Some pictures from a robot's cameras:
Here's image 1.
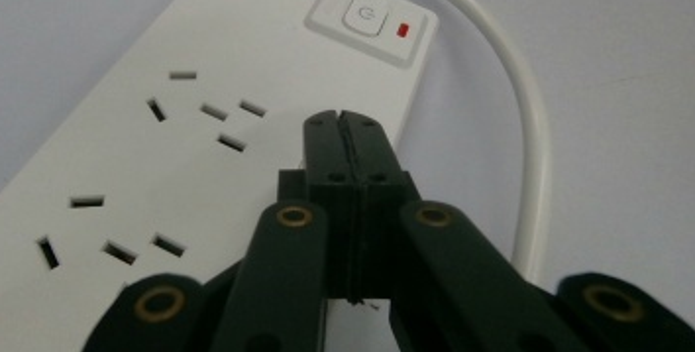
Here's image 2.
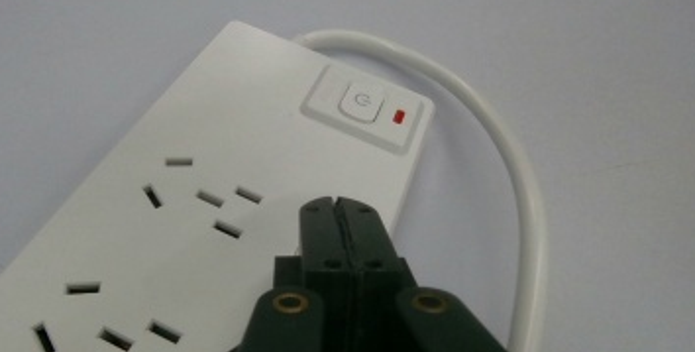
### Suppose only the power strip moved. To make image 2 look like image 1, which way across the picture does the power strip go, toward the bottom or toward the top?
Toward the top.

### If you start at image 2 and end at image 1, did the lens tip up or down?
Down.

